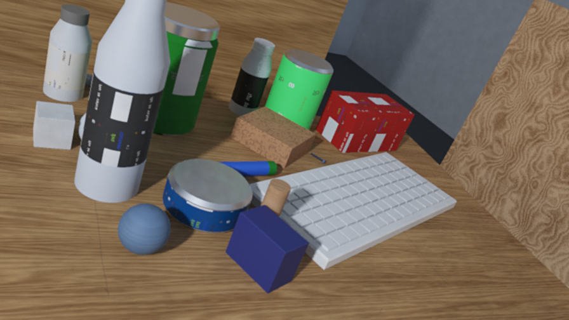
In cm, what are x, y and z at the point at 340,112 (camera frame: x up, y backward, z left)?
(7.0, -74.6, -8.2)

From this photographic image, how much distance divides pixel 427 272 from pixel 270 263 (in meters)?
0.211

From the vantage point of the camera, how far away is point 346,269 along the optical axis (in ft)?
1.664

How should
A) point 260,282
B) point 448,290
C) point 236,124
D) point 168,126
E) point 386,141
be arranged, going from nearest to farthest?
point 260,282
point 448,290
point 168,126
point 236,124
point 386,141

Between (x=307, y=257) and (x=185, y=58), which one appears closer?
(x=307, y=257)

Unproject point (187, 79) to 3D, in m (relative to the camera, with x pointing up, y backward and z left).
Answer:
(0.092, -0.576, 0.110)

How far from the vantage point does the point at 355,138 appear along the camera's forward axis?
0.744m

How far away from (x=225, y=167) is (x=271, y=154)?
0.418ft

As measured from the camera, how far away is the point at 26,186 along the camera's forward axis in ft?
1.478

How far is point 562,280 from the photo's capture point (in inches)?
31.11

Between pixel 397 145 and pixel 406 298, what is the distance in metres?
0.365

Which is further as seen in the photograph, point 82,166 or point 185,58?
point 185,58

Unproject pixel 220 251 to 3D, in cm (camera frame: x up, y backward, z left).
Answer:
(-8.4, -46.6, 5.9)

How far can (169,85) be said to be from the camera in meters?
0.573

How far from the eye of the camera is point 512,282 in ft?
1.953

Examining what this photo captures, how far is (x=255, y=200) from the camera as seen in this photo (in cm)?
54.3

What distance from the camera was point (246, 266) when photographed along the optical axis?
0.450 meters

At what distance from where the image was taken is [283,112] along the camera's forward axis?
27.92 inches

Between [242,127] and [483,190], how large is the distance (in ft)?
1.709

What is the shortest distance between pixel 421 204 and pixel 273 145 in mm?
205

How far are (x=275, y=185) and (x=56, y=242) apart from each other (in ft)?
0.625

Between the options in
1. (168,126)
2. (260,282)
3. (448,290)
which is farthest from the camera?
(168,126)
